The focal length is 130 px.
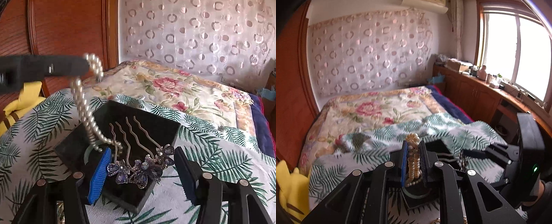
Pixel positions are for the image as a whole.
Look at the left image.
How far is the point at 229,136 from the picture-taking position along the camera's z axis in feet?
1.77

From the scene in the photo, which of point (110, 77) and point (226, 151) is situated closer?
point (226, 151)

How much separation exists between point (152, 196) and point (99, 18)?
51.50 inches

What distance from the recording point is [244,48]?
3.930 feet

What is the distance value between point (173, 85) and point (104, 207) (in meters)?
0.99

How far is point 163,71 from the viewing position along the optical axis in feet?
4.03

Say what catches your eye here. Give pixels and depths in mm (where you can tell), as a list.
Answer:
- pearl necklace [85, 109]
- leaf-print cloth [228, 165]: 175 mm
- black box [143, 199]: 106 mm
- pale green bangle [88, 153]
- jewelled hair comb [141, 170]: 105 mm

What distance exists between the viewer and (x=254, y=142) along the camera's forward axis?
51.5 centimetres

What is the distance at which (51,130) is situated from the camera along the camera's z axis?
0.803ft

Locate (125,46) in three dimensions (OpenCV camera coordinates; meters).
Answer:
(-0.213, -1.135, 2.071)

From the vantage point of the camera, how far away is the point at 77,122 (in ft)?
0.87

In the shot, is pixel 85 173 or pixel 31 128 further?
pixel 31 128

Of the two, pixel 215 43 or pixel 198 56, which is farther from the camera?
pixel 198 56

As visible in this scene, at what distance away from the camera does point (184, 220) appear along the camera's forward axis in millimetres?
117

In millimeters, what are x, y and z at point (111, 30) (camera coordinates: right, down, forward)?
(-425, -1298, 1771)

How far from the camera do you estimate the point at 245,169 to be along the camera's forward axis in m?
0.16

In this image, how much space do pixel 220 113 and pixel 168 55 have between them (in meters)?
1.41

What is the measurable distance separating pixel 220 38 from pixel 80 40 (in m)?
1.69
